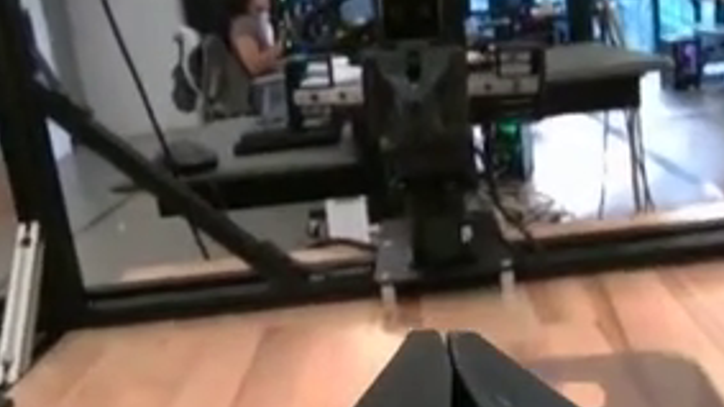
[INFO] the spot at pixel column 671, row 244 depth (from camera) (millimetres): 772
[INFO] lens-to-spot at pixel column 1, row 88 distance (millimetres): 737
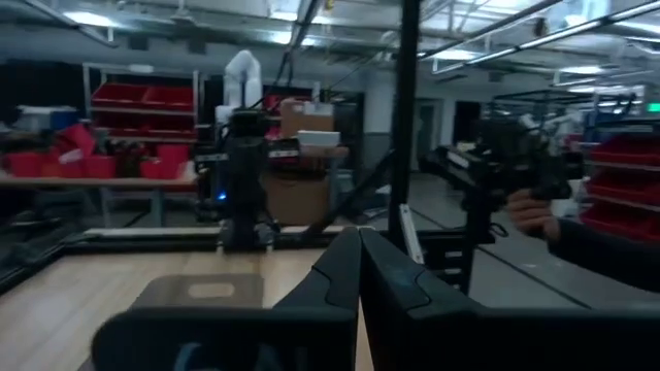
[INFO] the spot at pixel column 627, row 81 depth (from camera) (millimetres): 4703
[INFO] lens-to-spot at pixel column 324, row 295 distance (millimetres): 64
